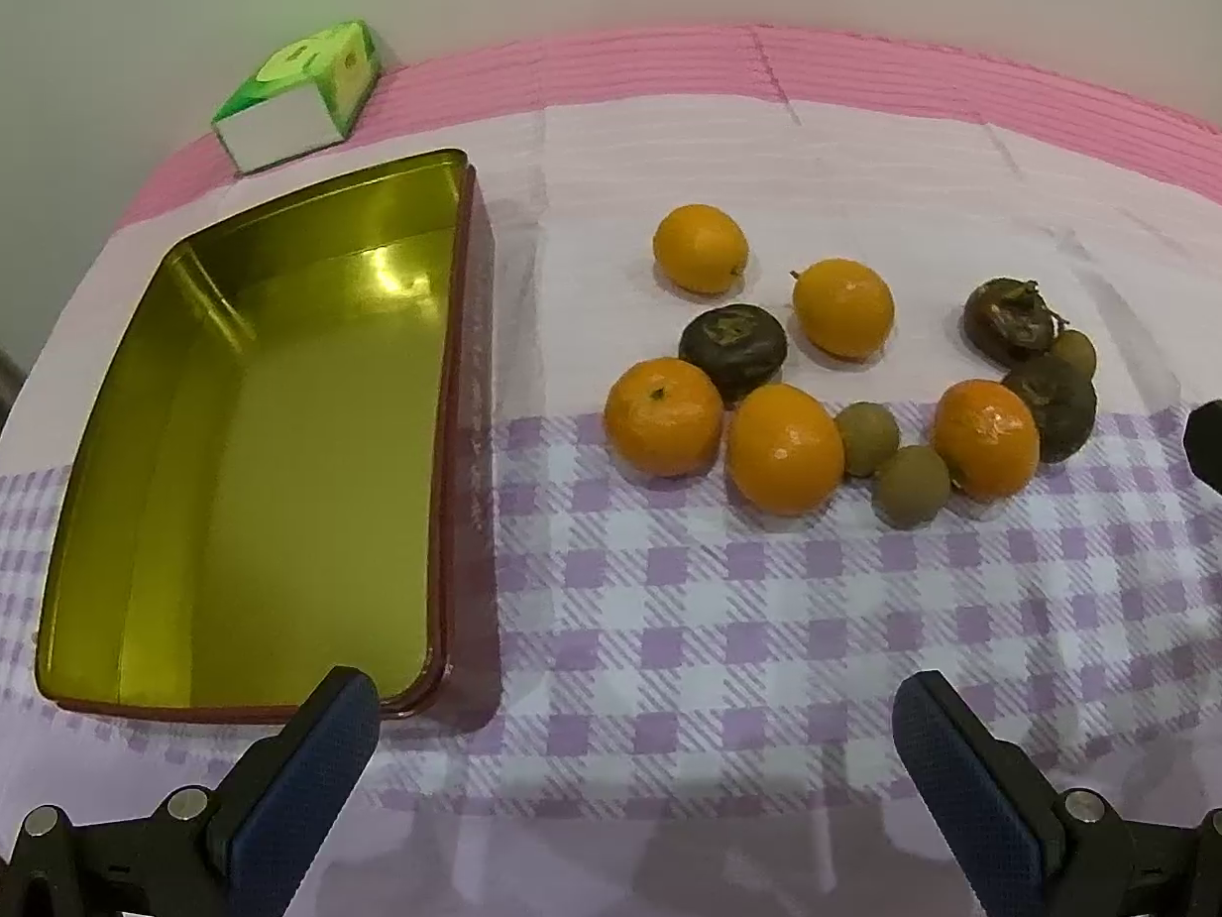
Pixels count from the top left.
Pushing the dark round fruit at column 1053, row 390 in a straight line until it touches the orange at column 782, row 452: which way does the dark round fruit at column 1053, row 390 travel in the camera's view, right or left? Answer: Left.
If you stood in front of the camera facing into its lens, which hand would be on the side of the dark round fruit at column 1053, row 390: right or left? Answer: Left.
